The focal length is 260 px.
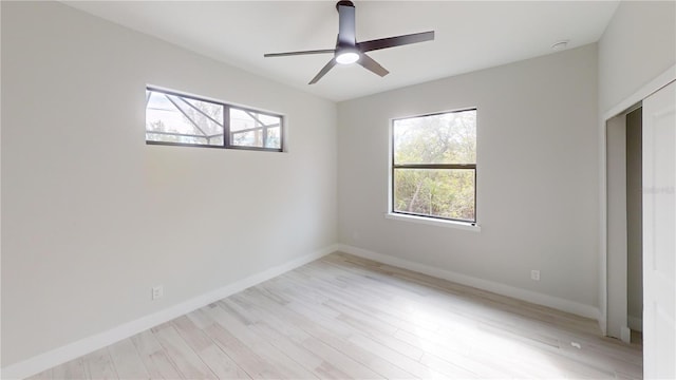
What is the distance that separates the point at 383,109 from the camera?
13.0 ft

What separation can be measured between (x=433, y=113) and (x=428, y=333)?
8.73ft

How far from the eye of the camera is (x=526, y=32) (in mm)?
2258

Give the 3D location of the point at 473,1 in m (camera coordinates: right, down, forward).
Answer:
(1.00, -1.38, 1.88)

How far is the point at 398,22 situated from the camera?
2.14 m

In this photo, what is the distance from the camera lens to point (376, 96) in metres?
4.04

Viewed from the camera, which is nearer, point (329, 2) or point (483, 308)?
point (329, 2)

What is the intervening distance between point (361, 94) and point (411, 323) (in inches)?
129

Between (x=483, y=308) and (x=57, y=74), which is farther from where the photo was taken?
(x=483, y=308)

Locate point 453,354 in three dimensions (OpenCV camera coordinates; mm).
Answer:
(915, 1300, 2023)

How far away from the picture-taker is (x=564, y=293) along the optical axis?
263 centimetres

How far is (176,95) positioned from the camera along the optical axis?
8.75 ft

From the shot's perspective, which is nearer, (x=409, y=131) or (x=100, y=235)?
(x=100, y=235)

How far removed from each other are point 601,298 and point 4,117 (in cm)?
494

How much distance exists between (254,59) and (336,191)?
2.52 m

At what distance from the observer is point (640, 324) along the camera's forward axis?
7.28 ft

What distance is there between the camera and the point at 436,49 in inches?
102

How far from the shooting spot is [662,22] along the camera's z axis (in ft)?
4.21

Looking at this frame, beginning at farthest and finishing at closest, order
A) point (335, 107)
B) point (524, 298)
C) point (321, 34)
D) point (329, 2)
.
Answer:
point (335, 107) > point (524, 298) > point (321, 34) > point (329, 2)

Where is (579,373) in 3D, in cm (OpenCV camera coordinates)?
(172, 131, 182)

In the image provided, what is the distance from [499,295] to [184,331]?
11.0ft

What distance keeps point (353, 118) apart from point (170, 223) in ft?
10.1

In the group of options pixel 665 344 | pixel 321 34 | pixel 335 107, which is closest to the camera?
pixel 665 344
